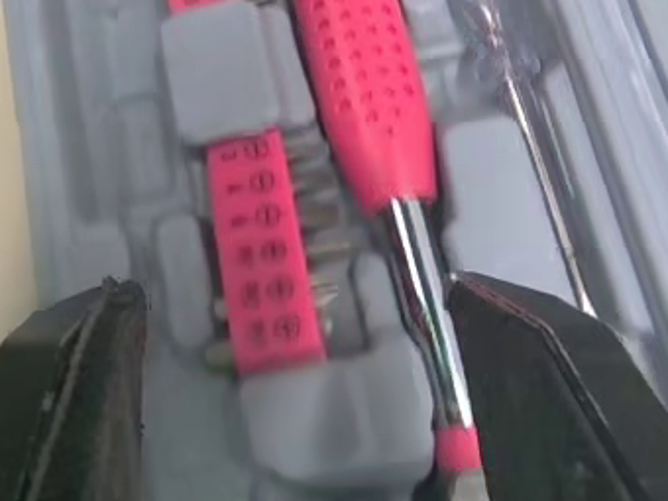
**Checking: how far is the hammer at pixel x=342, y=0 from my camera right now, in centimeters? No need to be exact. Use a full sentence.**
The hammer at pixel x=342, y=0 appears at a camera distance of 16 centimeters.

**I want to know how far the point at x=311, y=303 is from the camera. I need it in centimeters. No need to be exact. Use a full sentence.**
The estimated depth of the point at x=311, y=303 from the camera is 14 centimeters.

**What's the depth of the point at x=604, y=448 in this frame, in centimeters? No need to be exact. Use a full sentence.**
From where the picture was taken, the point at x=604, y=448 is about 7 centimeters away.

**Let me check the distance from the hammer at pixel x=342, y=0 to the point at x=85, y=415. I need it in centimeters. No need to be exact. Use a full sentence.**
The real-world distance between the hammer at pixel x=342, y=0 and the point at x=85, y=415 is approximately 11 centimeters.

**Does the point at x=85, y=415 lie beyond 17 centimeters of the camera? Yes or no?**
No.

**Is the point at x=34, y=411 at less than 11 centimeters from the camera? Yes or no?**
Yes.

